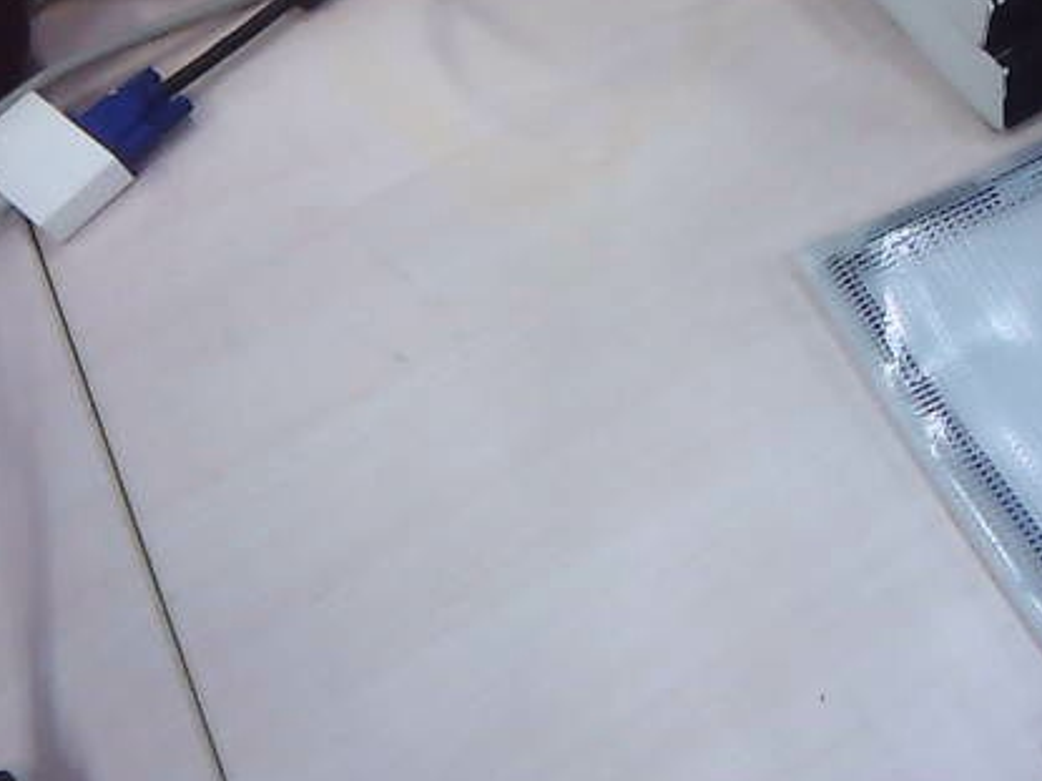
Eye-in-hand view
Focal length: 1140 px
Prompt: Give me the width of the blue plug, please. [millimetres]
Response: I'd put it at 35 mm.

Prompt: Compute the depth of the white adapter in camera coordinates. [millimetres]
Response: The camera is 435 mm from the white adapter.

